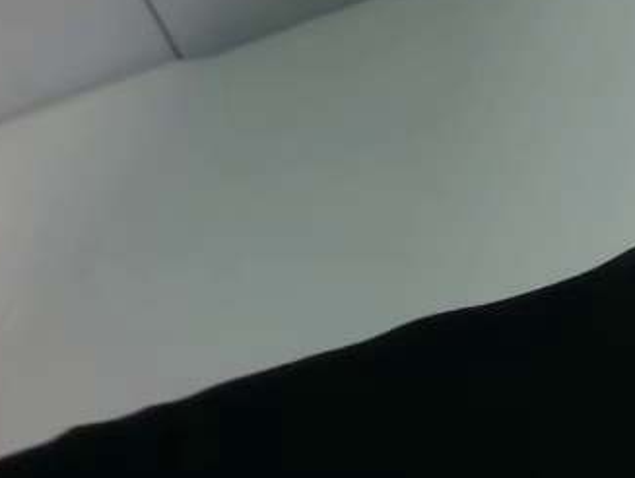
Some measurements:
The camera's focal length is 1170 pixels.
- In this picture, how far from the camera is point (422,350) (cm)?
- 47.1 centimeters
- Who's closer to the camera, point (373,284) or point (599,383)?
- point (599,383)
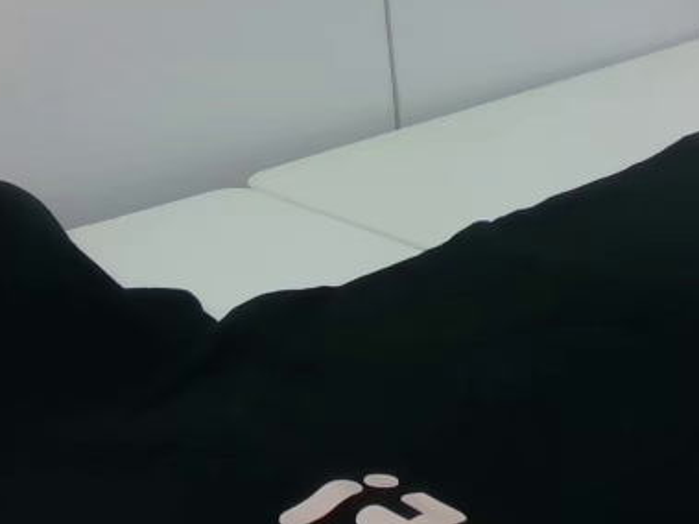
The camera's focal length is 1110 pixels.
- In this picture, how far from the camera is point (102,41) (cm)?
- 82.9 centimeters
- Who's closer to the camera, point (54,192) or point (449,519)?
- point (449,519)
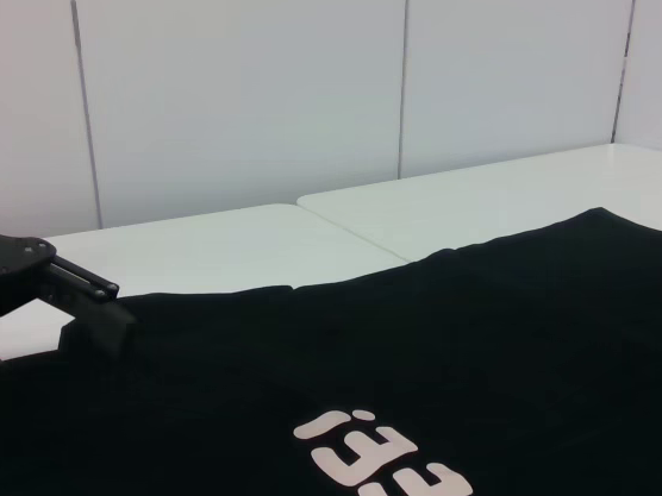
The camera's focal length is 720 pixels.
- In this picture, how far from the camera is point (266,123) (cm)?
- 85.8 centimeters
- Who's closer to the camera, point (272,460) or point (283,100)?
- point (272,460)
